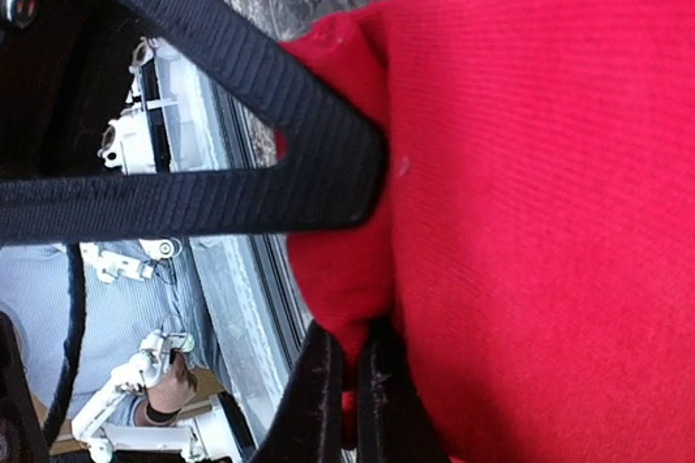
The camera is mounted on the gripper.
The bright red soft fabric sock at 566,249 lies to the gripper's right.
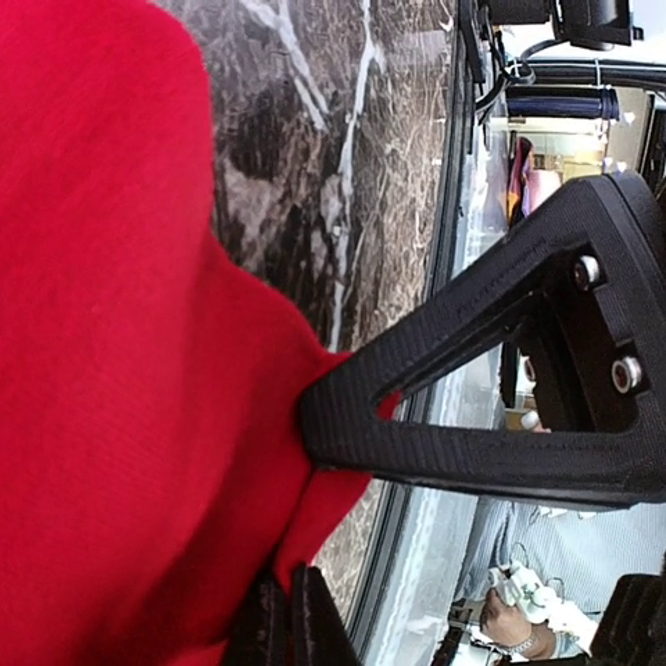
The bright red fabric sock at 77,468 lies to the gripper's left.
